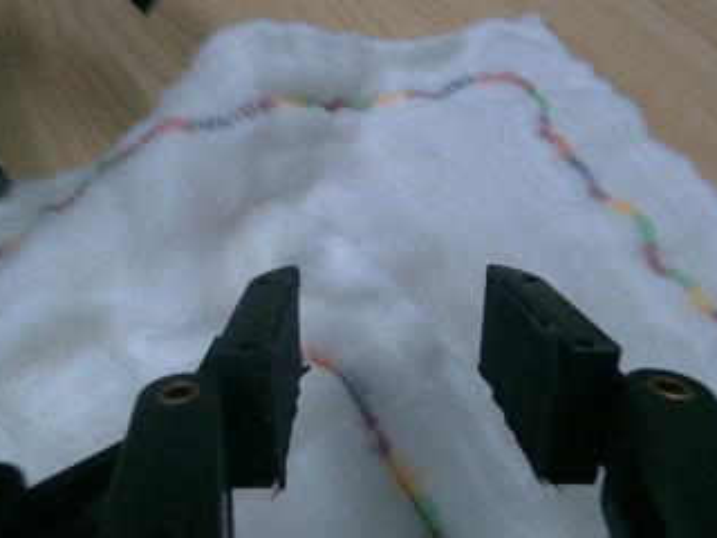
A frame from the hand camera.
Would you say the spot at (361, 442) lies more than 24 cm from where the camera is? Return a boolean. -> false
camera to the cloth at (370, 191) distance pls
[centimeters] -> 15.8 cm
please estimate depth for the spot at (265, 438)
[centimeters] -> 6.9 cm
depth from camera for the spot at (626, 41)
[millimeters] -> 195 mm
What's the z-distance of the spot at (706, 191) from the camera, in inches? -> 6.0 in
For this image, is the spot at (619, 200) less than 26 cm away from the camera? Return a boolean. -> true
